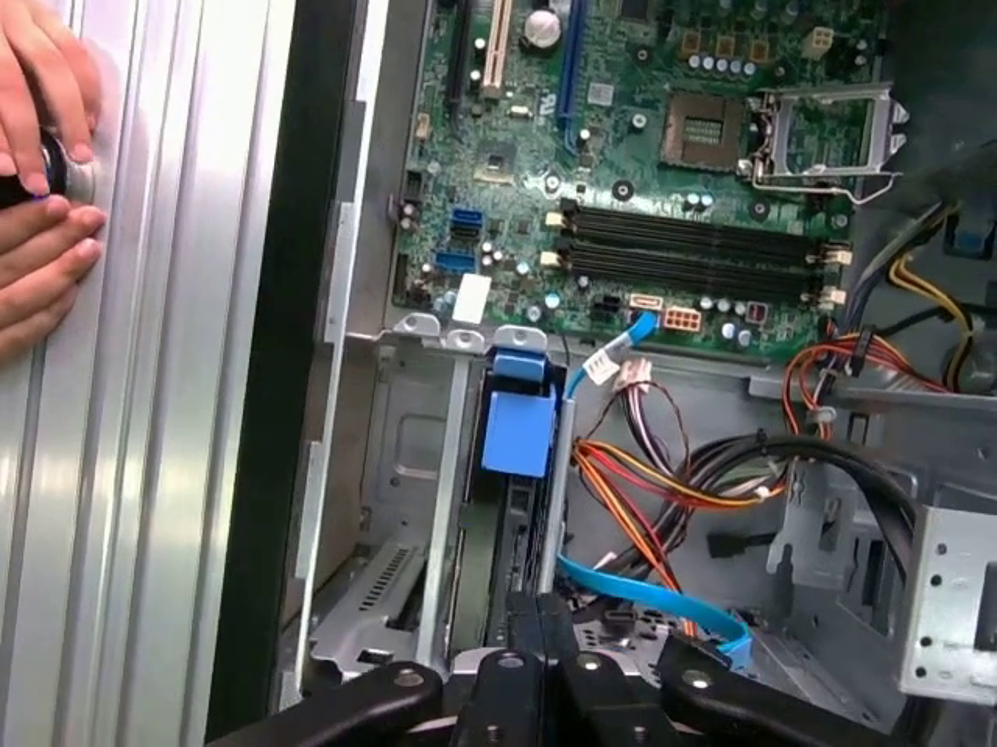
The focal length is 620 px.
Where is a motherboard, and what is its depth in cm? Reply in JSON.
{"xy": [620, 159], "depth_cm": 33.7}
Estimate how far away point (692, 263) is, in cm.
33.2
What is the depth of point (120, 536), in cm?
37.2
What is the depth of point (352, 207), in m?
0.193
